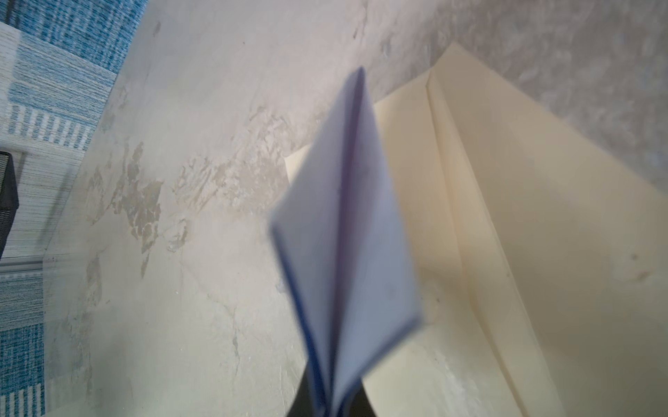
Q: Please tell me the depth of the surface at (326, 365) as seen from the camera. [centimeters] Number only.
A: 7.1
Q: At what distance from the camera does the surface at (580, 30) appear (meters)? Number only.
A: 0.096
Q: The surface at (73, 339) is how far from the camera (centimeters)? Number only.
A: 43.6
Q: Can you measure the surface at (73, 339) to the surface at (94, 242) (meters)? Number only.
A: 0.189
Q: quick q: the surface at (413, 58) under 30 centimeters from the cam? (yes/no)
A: Yes
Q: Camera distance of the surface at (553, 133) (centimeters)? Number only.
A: 9.8
